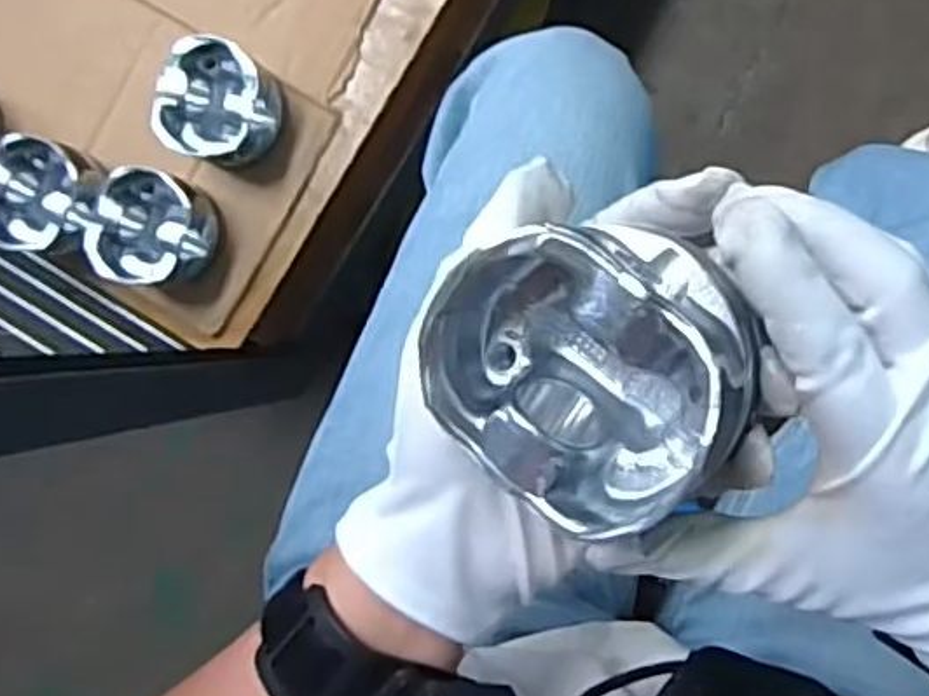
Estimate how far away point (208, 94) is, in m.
0.724
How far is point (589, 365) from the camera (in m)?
0.252
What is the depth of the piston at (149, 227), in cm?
75.6
